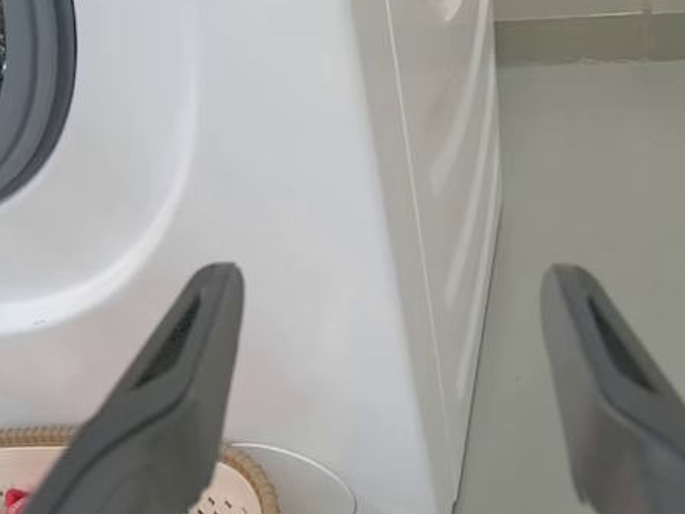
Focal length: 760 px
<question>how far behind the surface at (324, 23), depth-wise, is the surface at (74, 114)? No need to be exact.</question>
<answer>9cm</answer>
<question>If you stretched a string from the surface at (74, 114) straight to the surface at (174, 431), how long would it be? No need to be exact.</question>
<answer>32cm</answer>
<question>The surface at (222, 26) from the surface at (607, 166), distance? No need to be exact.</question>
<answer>65cm</answer>
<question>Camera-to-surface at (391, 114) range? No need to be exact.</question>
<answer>34cm</answer>
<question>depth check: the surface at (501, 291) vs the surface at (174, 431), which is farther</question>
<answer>The surface at (501, 291)</answer>
